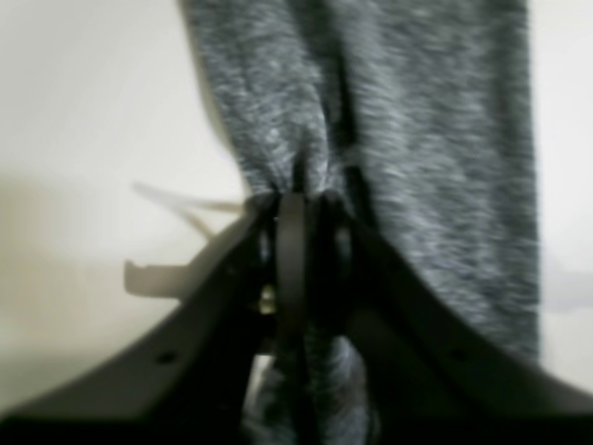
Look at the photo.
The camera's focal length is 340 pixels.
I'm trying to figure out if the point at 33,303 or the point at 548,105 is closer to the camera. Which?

point at 548,105

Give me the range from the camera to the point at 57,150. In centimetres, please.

12

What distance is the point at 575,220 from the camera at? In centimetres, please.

11

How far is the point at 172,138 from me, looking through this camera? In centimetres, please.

12

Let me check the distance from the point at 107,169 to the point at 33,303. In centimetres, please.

6

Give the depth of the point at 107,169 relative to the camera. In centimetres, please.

12

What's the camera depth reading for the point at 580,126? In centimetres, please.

10

